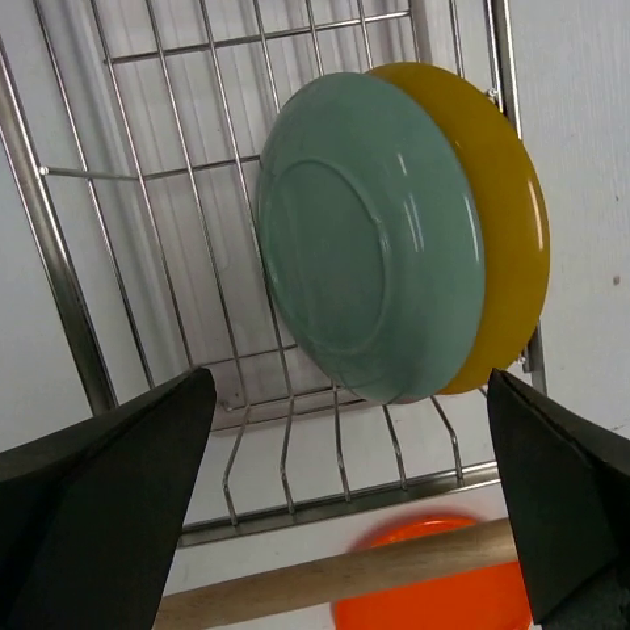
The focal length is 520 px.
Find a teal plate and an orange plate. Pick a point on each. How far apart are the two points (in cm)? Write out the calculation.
Teal plate: pixel (369, 235), depth ≈ 19.9 cm
Orange plate: pixel (486, 597), depth ≈ 39.8 cm
Difference in the image plane ≈ 26.4 cm
Depth difference = 39.8 - 19.9 = 19.9 cm
Distance = √(difference in the image plane² + depth difference²) = √(26.4² + 19.9²) = 33.1 cm
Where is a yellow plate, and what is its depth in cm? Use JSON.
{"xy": [490, 150], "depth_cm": 18.4}
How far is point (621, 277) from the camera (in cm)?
35.4
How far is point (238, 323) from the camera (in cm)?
33.2
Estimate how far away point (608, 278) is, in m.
0.35
